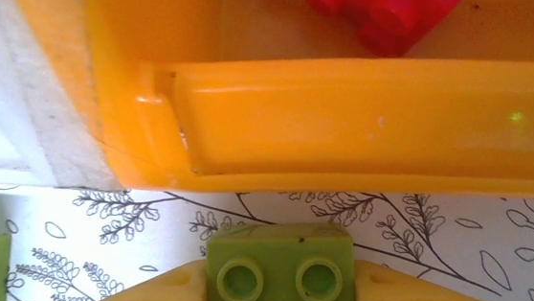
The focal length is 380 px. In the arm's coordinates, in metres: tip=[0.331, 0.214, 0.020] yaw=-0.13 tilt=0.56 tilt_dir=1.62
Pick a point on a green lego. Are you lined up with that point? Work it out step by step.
Green lego: pixel (280, 290)
Spot straight below the gripper: (280, 279)
Offset right in the picture ≈ 0.001 m
Offset up in the picture ≈ 0.001 m
Picture right, in the arm's axes = (cos(yaw), sin(yaw)) = (cos(-0.13), sin(-0.13)) = (0.992, -0.130)
Picture up, in the arm's axes = (-sin(yaw), cos(yaw)) = (0.130, 0.992)
Move = offset right · picture right + offset up · picture up = 0.001 · (0.992, -0.130) + 0.001 · (0.130, 0.992) = (0.001, 0.001) m
Target = tip + move = (0.331, 0.214) + (0.001, 0.001) = (0.332, 0.215) m
Length of the move = √(0.001² + 0.001²) = 0.001 m
Lined up (within 0.02 m)? 0.001 < 0.02, so yes
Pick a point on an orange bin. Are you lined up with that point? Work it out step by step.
Orange bin: pixel (368, 113)
Spot straight below the gripper: (280, 279)
Offset right in the picture ≈ 0.018 m
Offset up in the picture ≈ 0.035 m
Picture right, in the arm's axes = (cos(yaw), sin(yaw)) = (cos(-0.13), sin(-0.13)) = (0.992, -0.130)
Picture up, in the arm's axes = (-sin(yaw), cos(yaw)) = (0.130, 0.992)
Move = offset right · picture right + offset up · picture up = 0.018 · (0.992, -0.130) + 0.035 · (0.130, 0.992) = (0.022, 0.032) m
Target = tip + move = (0.331, 0.214) + (0.022, 0.032) = (0.353, 0.246) m
Length of the move = √(0.022² + 0.032²) = 0.039 m
Lined up (within 0.02 m)? 0.039 ≥ 0.02, so no
